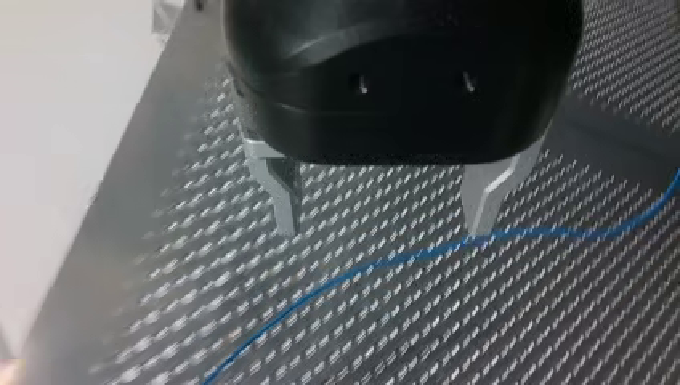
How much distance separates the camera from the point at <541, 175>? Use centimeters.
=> 57.5 cm
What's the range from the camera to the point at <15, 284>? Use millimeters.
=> 337 mm
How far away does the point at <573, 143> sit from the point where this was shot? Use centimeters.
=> 62.2 cm
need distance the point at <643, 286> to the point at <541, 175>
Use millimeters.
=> 167 mm
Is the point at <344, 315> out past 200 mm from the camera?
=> yes
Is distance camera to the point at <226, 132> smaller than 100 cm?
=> yes
